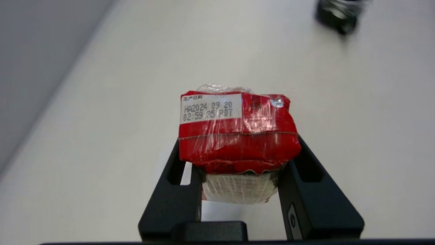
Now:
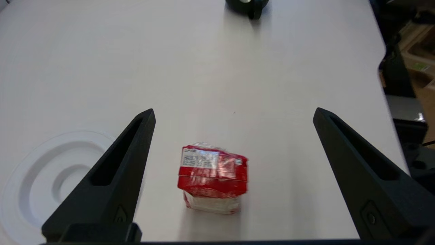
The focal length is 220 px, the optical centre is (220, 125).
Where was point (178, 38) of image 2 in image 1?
[273, 47]
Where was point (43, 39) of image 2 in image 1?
[153, 38]
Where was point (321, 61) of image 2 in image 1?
[410, 84]
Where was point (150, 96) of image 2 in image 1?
hidden
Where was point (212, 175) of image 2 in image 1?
moved
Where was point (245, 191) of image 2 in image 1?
moved
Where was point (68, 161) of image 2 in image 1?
hidden
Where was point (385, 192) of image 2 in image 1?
on the gripper
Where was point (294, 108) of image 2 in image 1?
[382, 129]
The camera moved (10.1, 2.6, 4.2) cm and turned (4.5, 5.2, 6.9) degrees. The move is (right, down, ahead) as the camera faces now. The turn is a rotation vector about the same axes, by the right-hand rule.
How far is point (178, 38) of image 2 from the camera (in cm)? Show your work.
Match in image 1: (273, 47)
Lens distortion: small
Without the rotation = (273, 47) rotated by (-4.5, -5.2, -6.9) degrees = (243, 63)
Parallax in x = 243 - 178 = 65 px
Pixels from centre = 243 - 220 = 23 px
Depth = (focal length * move right - pixels from centre * move ahead) / parallax = (220 * 10.1 - 23 * 4.2) / 65 = (2222 - 96.6) / 65 = 2125.4 / 65 = 32.7 cm
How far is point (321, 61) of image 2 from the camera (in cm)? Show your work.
Match in image 1: (410, 84)
Lens distortion: small
Without the rotation = (410, 84) rotated by (-4.5, -5.2, -6.9) degrees = (371, 84)
Parallax in x = 371 - 321 = 50 px
Pixels from centre = 371 - 220 = 151 px
Depth = (focal length * move right - pixels from centre * move ahead) / parallax = (220 * 10.1 - 151 * 4.2) / 50 = (2222 - 634.2) / 50 = 1587.8 / 50 = 31.8 cm
